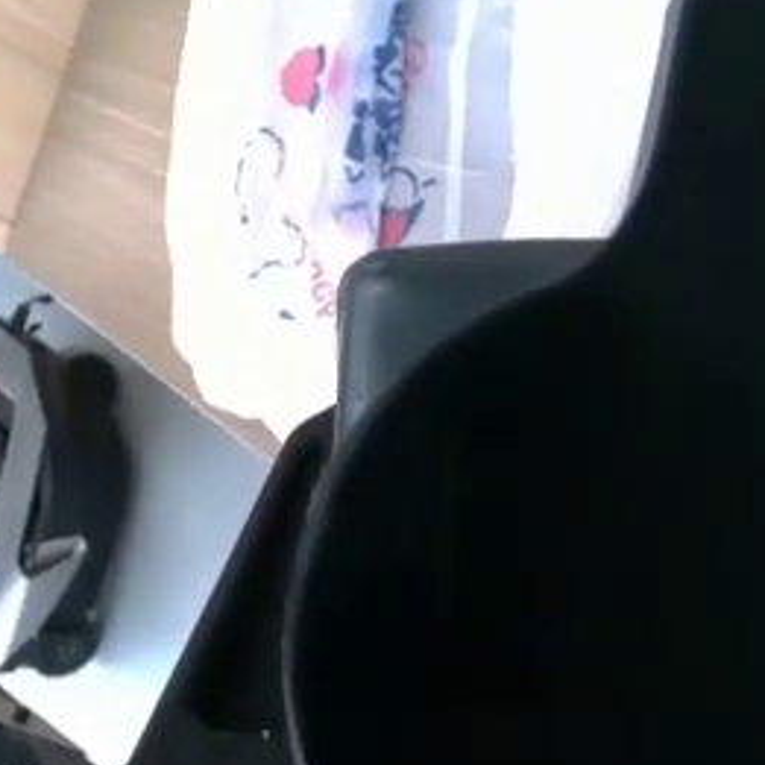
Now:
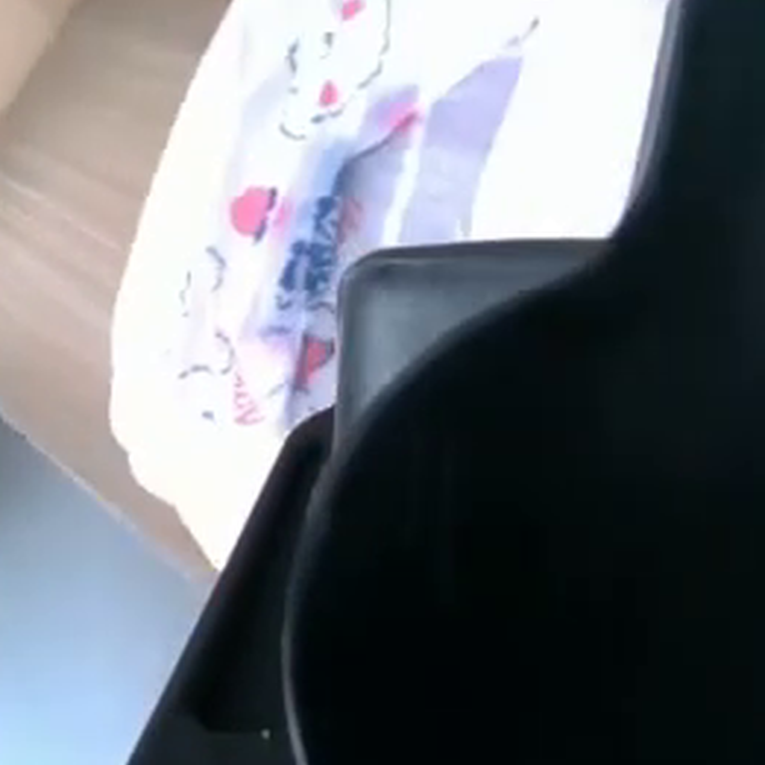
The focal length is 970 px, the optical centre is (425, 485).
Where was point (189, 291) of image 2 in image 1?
[244, 181]
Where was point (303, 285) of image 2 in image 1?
[373, 151]
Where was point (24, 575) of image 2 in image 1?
[223, 493]
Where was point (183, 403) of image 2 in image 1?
[256, 305]
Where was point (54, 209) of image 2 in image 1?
[136, 123]
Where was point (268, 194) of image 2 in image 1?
[317, 55]
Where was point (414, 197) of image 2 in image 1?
[481, 21]
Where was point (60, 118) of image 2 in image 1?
[128, 24]
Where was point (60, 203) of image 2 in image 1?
[140, 115]
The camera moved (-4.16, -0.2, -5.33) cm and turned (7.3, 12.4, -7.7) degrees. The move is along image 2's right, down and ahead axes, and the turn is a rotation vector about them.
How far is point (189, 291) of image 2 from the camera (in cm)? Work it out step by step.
Match in image 1: (244, 181)
Lens distortion: small
With the camera's turn undone = (244, 181) rotated by (-7.3, -12.4, 7.7) degrees = (61, 262)
Shift in x = 61 - 189 = -128 px
Pixels from centre = 61 - 425 = -364 px
Depth = (focal length * move right - pixels from centre * move ahead) / shift = (970 * (-4.16) - (-364) * (-5.33)) / (-128) = (-4035.2 - 1940.12) / (-128) = -5975.32 / (-128) = 46.7 cm
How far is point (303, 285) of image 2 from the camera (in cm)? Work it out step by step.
Match in image 1: (373, 151)
Lens distortion: small
With the camera's turn undone = (373, 151) rotated by (-7.3, -12.4, 7.7) degrees = (200, 258)
Shift in x = 200 - 303 = -103 px
Pixels from centre = 200 - 425 = -225 px
Depth = (focal length * move right - pixels from centre * move ahead) / shift = (970 * (-4.16) - (-225) * (-5.33)) / (-103) = (-4035.2 - 1199.25) / (-103) = -5234.45 / (-103) = 50.8 cm
